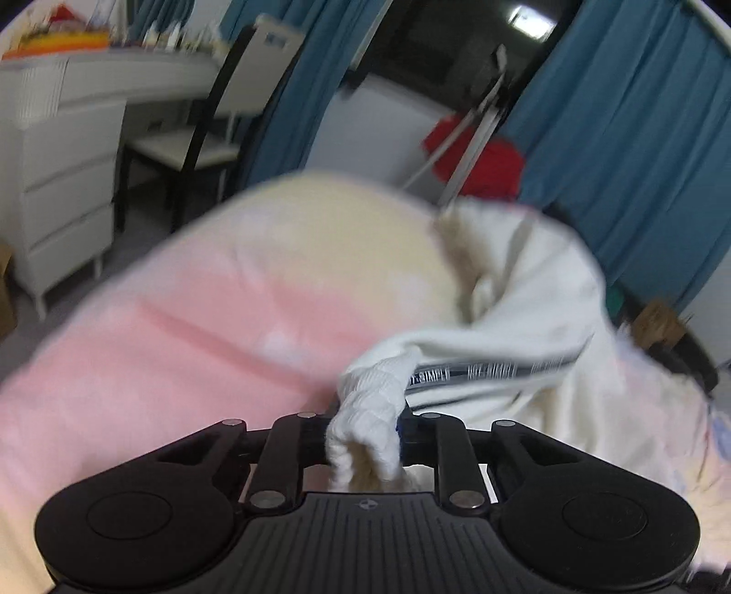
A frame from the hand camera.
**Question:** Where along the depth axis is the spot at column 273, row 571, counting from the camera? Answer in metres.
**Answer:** 0.04 m.

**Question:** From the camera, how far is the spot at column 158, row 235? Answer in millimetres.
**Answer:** 1311 mm.

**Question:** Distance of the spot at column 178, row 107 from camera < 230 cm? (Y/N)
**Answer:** Y.

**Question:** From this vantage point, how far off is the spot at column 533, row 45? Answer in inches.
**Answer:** 46 in.

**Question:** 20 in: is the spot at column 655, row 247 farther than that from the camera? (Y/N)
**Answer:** Y.

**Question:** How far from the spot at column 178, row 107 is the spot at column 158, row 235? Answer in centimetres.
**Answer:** 75 cm.

